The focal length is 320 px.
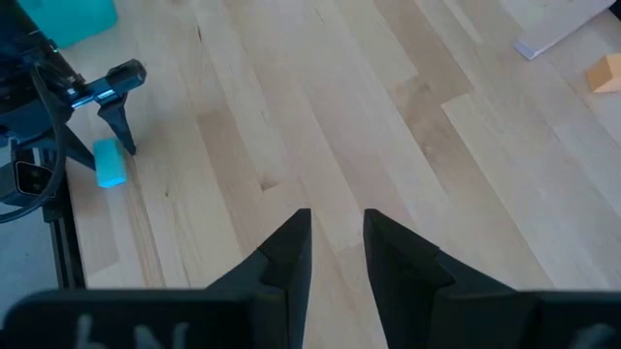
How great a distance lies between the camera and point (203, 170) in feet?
1.271

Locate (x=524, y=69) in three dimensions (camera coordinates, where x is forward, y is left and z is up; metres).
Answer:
(0.375, -0.259, 0.127)

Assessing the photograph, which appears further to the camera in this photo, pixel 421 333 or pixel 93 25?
pixel 93 25

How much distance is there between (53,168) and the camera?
40.0 centimetres

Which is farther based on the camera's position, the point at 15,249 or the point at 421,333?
the point at 15,249

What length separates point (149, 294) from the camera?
3.4 centimetres

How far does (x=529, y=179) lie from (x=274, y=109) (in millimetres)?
306

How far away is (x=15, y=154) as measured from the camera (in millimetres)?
361

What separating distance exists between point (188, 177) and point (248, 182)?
78mm

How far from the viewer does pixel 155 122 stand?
1.354 ft

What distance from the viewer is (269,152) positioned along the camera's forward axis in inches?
15.15

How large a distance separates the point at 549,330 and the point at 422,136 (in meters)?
0.354

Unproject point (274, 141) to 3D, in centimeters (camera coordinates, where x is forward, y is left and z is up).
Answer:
(38.8, 4.6, 4.1)

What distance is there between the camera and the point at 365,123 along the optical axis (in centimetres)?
38.1

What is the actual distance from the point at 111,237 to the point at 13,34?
0.228 m

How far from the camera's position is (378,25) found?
0.419 metres

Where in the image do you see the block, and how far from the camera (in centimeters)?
(110, 164), 38.4 centimeters

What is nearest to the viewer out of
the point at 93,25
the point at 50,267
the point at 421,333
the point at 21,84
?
the point at 421,333
